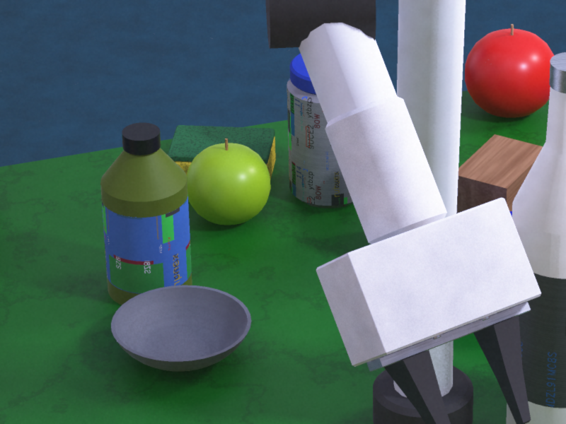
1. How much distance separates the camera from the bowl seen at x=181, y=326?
approx. 1.97 meters
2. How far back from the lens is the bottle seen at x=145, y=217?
approx. 1.95 meters
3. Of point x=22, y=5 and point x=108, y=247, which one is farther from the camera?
point x=22, y=5
